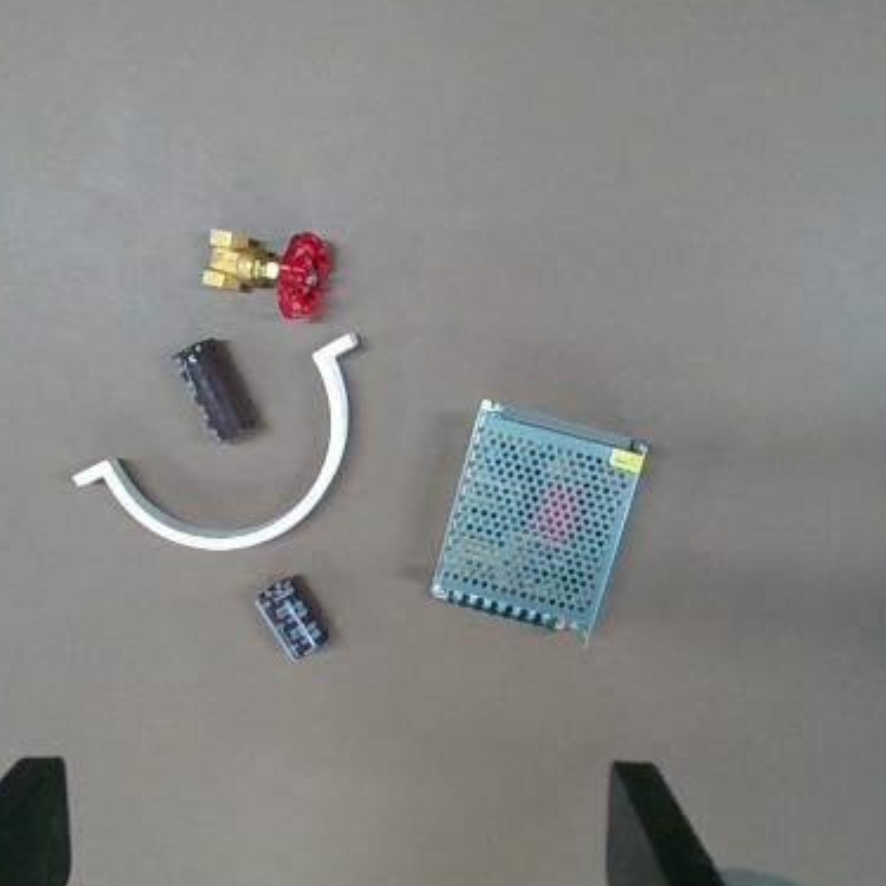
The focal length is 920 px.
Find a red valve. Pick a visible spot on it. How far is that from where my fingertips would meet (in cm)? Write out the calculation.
Where the fingertips would meet: at (337, 812), depth ≈ 16.4 cm
Red valve: at (305, 261), depth ≈ 53.0 cm
Ahead = object depth - fingertip depth = 53.0 - 16.4 = 36.6 cm
Right of the fingertips ≈ -4.1 cm
Down from the fingertips ≈ -18.1 cm
Total distance = √(ahead² + right² + down²) = √(36.6² + (-4.1)² + (-18.1)²) = 41.0 cm
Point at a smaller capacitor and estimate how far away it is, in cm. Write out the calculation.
Pixel: (206, 367)
Edge pixels: (193, 344), (239, 435)
Size in the image = √((239 - 193)² + (435 - 344)²) = 102 px
Real size ≈ 6.2 cm
Distance = focal length · real size / size in the image = 920 · 6.2 / 102 = 55.9 cm
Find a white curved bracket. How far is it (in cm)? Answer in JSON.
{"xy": [107, 473], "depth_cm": 57.3}
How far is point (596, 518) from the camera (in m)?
0.548
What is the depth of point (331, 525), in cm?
59.4
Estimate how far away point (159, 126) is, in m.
0.559
